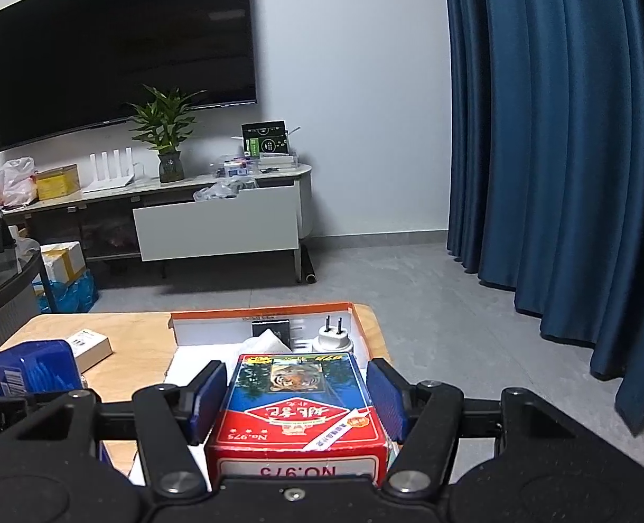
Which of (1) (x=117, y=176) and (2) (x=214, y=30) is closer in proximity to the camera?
(2) (x=214, y=30)

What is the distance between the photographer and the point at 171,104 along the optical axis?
1.425m

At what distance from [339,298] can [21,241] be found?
1.111 meters

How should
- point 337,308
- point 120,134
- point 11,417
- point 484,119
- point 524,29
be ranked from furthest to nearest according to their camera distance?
point 120,134, point 484,119, point 524,29, point 337,308, point 11,417

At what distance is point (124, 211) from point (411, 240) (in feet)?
4.526

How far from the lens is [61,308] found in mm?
1218

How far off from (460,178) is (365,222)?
0.527 m

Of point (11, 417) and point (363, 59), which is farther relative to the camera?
point (363, 59)

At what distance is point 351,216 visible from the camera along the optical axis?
194.4 cm

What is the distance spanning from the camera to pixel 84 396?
0.266 ft

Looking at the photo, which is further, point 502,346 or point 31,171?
point 31,171

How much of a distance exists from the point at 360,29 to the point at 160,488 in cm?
190.1

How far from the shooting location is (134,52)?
4.796 feet

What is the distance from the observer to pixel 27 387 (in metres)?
0.142

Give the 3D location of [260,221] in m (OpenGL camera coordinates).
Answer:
(-0.220, 0.145, -1.410)

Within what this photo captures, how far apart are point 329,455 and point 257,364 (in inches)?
2.03

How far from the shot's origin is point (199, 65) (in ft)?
5.037

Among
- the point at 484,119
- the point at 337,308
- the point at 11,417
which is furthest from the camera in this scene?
the point at 484,119

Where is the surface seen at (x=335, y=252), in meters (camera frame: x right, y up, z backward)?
(0.065, 0.043, -1.943)

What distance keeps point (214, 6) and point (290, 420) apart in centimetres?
183.9

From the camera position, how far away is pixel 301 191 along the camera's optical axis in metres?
1.523

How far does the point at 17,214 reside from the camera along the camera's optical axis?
1350mm

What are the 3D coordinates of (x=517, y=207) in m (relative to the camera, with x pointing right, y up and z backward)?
(0.749, 0.209, -1.365)
